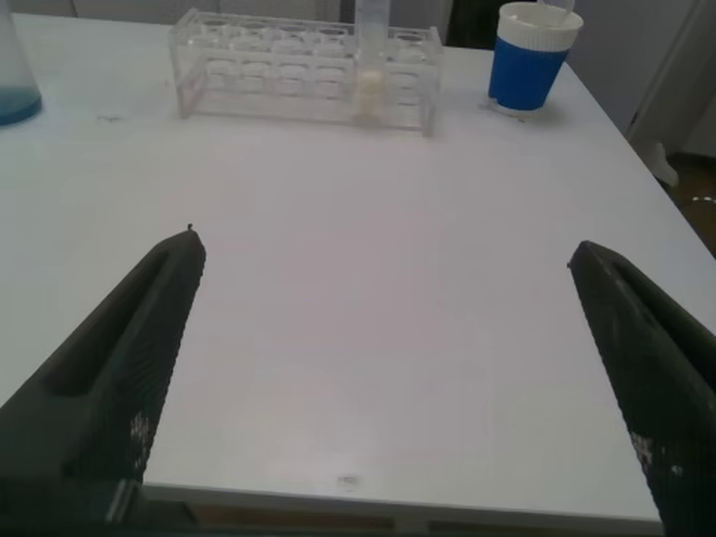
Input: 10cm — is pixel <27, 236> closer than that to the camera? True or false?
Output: False
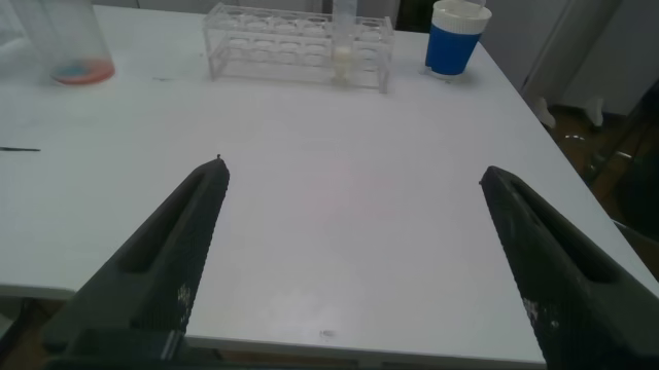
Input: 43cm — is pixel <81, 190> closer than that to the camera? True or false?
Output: True
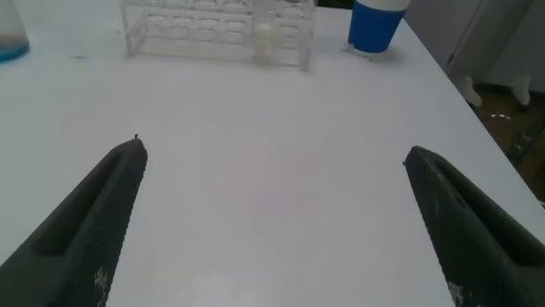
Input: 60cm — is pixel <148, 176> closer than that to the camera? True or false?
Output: True
